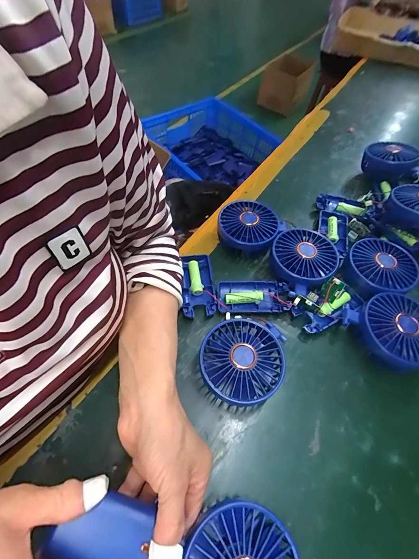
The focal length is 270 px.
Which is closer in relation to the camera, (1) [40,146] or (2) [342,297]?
(1) [40,146]

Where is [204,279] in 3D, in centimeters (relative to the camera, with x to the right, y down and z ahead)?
(-0.7, 0.0, 36.6)

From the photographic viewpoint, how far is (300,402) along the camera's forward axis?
11.72 inches

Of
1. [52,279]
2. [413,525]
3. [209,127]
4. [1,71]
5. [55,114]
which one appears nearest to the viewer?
[1,71]

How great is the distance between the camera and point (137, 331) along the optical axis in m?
0.26

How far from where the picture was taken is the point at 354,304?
1.178ft

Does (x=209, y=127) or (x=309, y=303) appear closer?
(x=309, y=303)

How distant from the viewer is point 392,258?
0.35 m

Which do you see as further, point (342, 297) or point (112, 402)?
point (342, 297)

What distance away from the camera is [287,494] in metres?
0.25

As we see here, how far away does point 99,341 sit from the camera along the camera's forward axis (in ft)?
0.75

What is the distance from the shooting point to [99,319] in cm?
21.9

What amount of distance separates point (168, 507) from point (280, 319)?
0.23m

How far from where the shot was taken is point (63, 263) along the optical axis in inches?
7.32

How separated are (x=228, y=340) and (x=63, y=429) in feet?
0.61

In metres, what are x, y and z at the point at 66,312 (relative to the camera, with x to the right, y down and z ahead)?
(-0.104, 0.024, 0.198)

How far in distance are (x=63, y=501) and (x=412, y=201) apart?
0.51 metres

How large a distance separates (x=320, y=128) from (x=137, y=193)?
55.4 centimetres

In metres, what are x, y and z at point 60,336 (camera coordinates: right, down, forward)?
(-0.108, 0.041, 0.197)

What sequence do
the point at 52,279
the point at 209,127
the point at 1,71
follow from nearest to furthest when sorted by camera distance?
the point at 1,71 → the point at 52,279 → the point at 209,127

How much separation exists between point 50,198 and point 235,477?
27.7cm

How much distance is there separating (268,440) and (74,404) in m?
0.20

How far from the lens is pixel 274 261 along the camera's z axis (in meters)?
0.36
